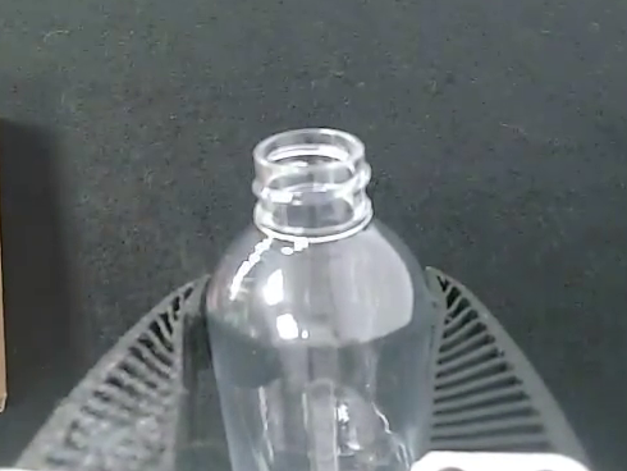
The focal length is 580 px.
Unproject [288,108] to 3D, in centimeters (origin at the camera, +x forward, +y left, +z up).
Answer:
(28.4, 1.2, 6.3)

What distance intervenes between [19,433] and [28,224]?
0.094m

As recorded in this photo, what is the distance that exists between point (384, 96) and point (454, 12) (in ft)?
0.210

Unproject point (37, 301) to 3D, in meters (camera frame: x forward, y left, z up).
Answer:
(0.254, 0.120, -0.029)

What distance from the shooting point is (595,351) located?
8.63 inches

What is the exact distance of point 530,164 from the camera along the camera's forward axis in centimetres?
25.6

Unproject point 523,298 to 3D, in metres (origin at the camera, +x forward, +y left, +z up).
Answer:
(0.231, -0.083, -0.025)

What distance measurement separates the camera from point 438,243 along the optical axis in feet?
0.803

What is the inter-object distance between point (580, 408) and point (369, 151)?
0.135 meters

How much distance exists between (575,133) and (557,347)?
0.099 meters

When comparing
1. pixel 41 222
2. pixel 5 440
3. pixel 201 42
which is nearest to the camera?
pixel 5 440

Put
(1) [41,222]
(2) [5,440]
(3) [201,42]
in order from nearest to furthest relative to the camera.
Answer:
(2) [5,440]
(1) [41,222]
(3) [201,42]

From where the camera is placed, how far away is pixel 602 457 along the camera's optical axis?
0.669 feet

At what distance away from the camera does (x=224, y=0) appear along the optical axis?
1.055ft

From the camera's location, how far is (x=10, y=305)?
0.832 ft

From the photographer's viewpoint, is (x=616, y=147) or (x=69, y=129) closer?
(x=616, y=147)

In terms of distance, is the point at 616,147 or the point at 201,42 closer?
the point at 616,147

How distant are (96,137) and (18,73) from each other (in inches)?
2.77

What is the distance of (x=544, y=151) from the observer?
0.258m

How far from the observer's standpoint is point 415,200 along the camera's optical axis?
0.255 m

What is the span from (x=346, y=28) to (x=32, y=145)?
0.171m

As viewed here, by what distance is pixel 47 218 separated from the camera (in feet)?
0.893

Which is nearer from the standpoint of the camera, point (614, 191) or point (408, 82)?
point (614, 191)
